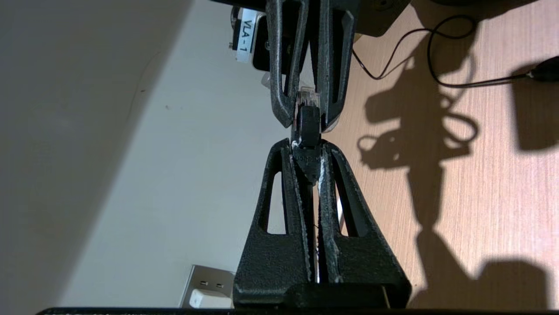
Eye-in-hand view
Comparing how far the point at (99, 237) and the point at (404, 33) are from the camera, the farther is the point at (404, 33).
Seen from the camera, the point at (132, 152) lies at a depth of 19.7 inches.
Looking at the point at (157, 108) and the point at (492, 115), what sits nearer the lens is the point at (492, 115).
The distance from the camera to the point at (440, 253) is 14.9 inches.
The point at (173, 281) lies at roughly 20.3 inches from the camera.
